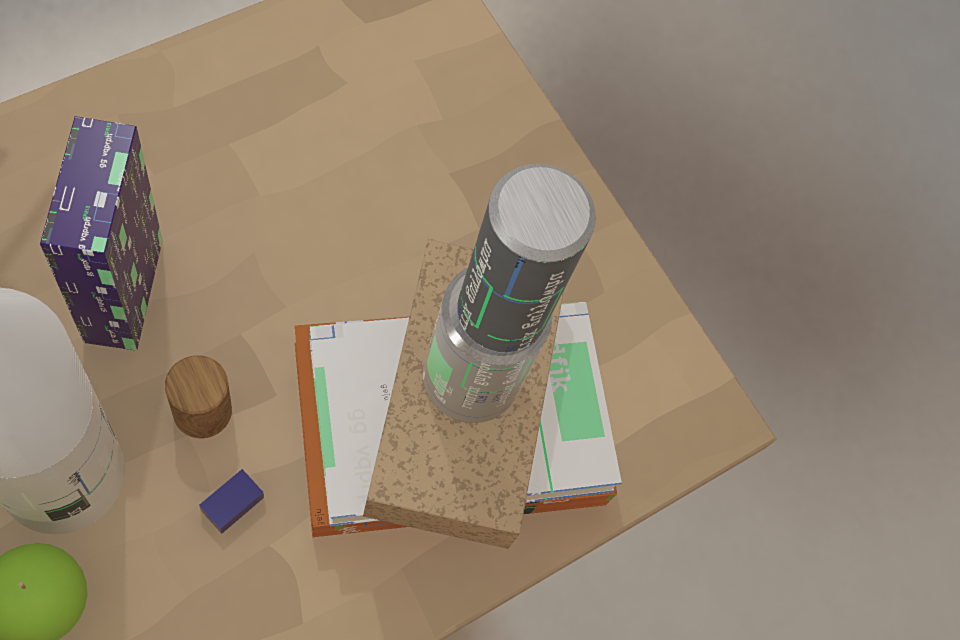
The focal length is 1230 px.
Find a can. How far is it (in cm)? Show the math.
Position in the image: (524, 256)
Opposite edges: (476, 242), (571, 274)
Apparent span = √((571 - 476)² + (274 - 242)²) = 100 px
True span ≈ 5.1 cm
Depth = focal length · true span / apparent span = 1230 · 5.1 / 100 = 62.7 cm
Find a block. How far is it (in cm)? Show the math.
Position in the image: (231, 501)
Opposite edges: (210, 519), (254, 482)
Apparent span = √((254 - 210)² + (519 - 482)²) = 57 px
True span ≈ 4.0 cm
Depth = focal length · true span / apparent span = 1230 · 4.0 / 57 = 86.3 cm
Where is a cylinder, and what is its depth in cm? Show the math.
Position in the image: (199, 396)
Opposite edges: (170, 405), (228, 388)
Apparent span = √((228 - 170)² + (405 - 388)²) = 60 px
True span ≈ 4.0 cm
Depth = focal length · true span / apparent span = 1230 · 4.0 / 60 = 82.0 cm
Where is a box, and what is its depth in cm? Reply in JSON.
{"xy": [103, 233], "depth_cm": 76.2}
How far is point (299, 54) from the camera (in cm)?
103.2
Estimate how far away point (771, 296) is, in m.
1.821
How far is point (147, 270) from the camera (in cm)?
90.8
